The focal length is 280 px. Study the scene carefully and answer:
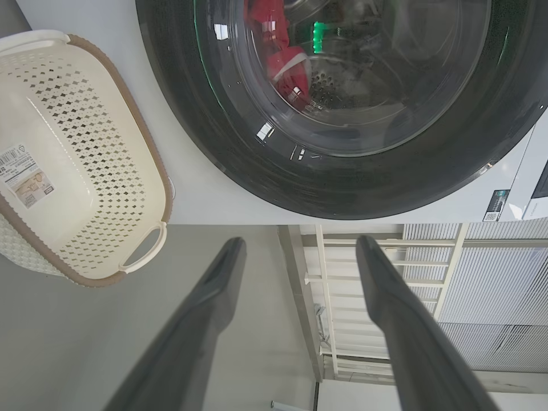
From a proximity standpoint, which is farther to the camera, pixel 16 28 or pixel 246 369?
pixel 246 369

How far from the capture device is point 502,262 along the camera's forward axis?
5.029 feet

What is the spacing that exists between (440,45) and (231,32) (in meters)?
0.28

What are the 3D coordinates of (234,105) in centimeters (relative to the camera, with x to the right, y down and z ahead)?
(-5.5, -14.0, 40.3)

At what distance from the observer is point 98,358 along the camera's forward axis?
1.741 feet

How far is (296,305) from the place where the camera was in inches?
79.60

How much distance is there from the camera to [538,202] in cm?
41.1

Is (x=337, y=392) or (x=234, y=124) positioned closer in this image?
(x=234, y=124)

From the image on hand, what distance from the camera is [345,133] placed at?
44.1cm

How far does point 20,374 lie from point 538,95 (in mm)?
765

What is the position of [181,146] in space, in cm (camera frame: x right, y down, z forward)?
(-15.6, -9.9, 49.6)

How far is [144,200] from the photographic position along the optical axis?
531mm

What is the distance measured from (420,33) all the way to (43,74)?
531 mm

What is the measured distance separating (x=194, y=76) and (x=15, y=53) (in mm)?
200

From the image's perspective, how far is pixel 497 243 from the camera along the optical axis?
146.7 cm

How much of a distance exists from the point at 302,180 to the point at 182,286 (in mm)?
540

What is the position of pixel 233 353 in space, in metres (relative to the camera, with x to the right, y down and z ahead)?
(-0.159, 0.580, 1.073)

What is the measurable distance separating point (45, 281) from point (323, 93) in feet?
1.79

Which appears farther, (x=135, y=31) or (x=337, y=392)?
(x=337, y=392)

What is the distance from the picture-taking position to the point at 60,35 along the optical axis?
0.35 m

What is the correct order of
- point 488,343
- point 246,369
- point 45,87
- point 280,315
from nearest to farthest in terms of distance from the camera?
point 45,87 → point 246,369 → point 280,315 → point 488,343

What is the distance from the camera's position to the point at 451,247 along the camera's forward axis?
1.52 meters

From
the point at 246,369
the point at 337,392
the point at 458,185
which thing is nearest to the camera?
the point at 458,185
